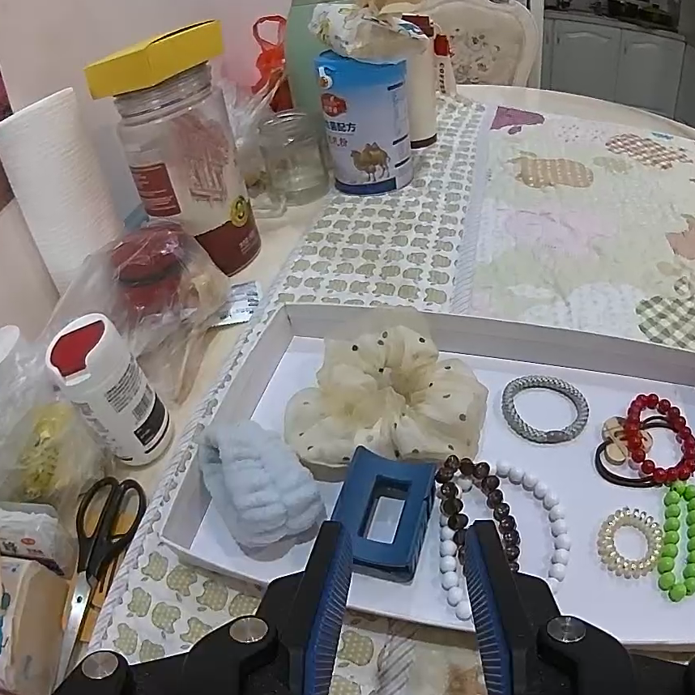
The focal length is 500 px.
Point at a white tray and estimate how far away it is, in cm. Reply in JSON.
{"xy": [610, 370], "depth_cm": 35.2}
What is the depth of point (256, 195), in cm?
55.7
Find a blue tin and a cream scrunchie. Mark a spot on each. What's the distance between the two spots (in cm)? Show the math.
Blue tin: pixel (362, 95), depth ≈ 45.6 cm
Cream scrunchie: pixel (385, 392), depth ≈ 31.4 cm
Gap in the image plane ≈ 32.5 cm
Depth gap = 45.6 - 31.4 = 14.2 cm
Total distance = √(gap in the image plane² + depth gap²) = √(32.5² + 14.2²) = 35.5 cm
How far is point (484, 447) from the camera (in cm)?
31.9
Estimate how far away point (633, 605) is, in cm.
24.6
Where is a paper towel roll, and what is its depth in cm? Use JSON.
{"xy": [43, 143], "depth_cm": 27.7}
